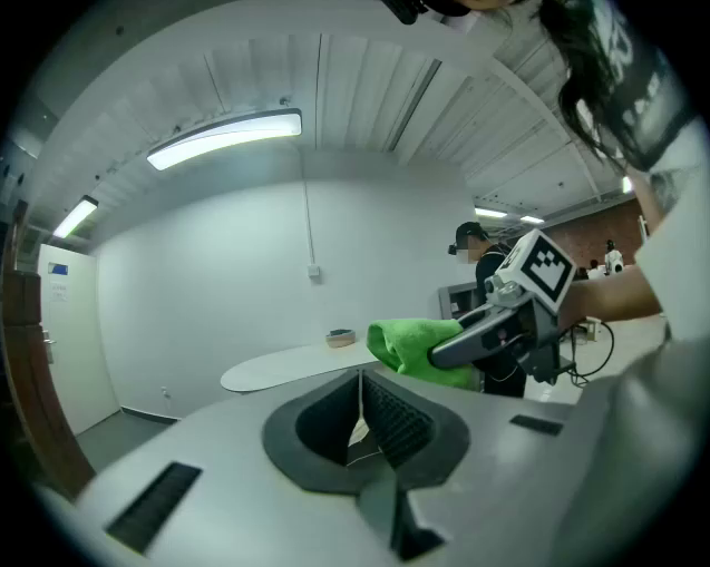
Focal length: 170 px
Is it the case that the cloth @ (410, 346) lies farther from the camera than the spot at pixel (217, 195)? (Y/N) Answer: N
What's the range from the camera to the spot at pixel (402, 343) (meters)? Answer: 0.175 meters.
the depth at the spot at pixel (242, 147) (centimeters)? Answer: It's 125.0 centimeters away.
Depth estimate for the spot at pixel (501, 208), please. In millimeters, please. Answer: 2717 millimeters or so.
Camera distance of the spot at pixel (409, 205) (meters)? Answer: Somewhere near 1.562 meters.
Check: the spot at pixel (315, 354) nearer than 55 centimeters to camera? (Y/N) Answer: N
